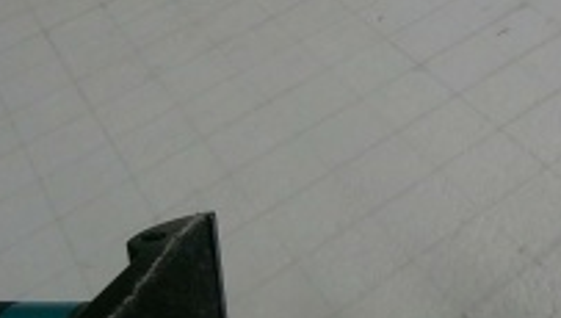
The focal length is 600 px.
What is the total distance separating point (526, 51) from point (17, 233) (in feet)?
0.540

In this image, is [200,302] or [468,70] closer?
[200,302]

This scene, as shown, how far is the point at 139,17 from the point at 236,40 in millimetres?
46

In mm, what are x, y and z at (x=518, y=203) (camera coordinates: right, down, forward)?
(63, 11, 151)

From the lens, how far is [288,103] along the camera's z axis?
199 mm

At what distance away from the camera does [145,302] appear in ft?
0.264

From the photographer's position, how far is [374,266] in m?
0.150

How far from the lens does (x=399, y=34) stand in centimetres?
20.9

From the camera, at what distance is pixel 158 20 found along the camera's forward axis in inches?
9.76

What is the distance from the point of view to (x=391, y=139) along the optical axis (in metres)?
0.177

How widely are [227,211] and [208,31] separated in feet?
0.284

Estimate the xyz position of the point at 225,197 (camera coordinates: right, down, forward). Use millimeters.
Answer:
(-15, 11, 178)

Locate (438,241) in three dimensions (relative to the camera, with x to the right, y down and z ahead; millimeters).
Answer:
(40, 21, 149)

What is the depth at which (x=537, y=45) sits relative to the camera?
0.189m

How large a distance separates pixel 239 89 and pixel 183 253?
12.1 centimetres

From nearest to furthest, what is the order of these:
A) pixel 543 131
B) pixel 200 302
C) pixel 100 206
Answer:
pixel 200 302, pixel 543 131, pixel 100 206

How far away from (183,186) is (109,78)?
65 mm

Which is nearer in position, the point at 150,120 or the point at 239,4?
the point at 150,120

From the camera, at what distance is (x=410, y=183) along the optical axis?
0.164 metres

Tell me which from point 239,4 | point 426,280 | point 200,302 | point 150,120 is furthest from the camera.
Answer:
point 239,4

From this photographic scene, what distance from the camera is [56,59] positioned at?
24.6 centimetres

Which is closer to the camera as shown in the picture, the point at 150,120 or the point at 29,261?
the point at 29,261

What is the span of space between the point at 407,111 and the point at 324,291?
0.065 meters
